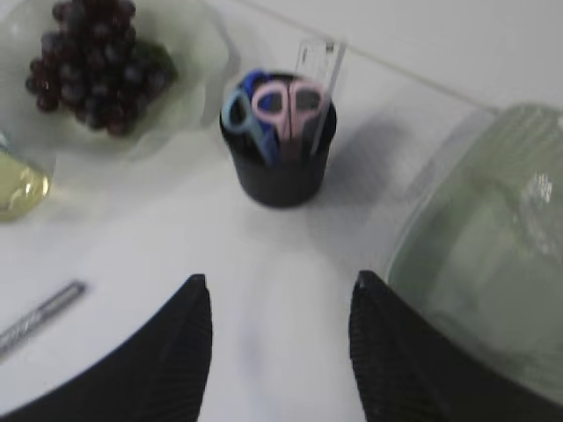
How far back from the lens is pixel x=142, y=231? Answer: 381 millimetres
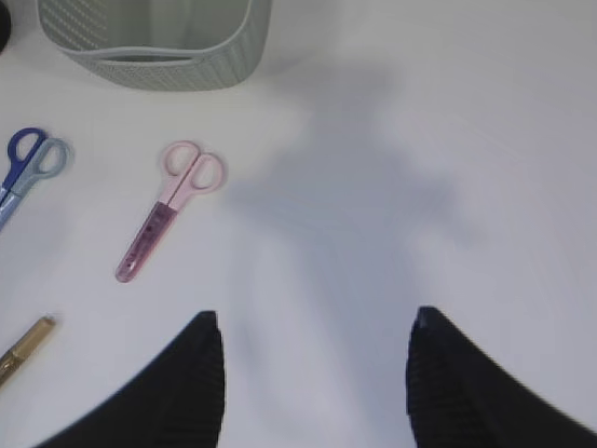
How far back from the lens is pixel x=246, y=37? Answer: 365 millimetres
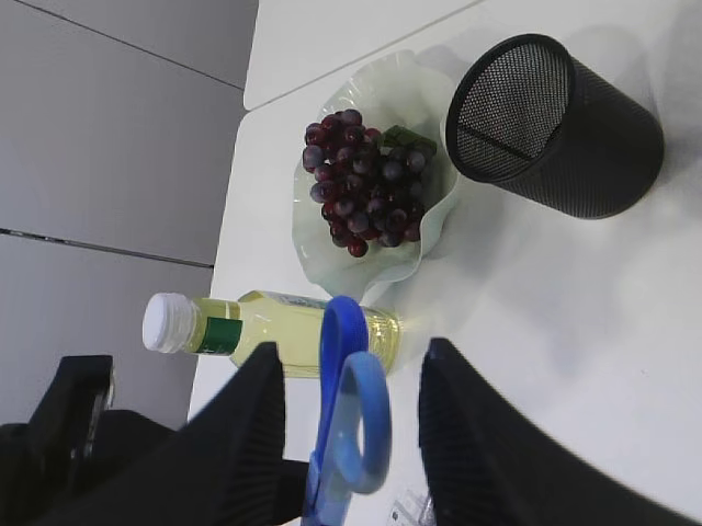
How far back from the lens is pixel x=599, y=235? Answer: 344 millimetres
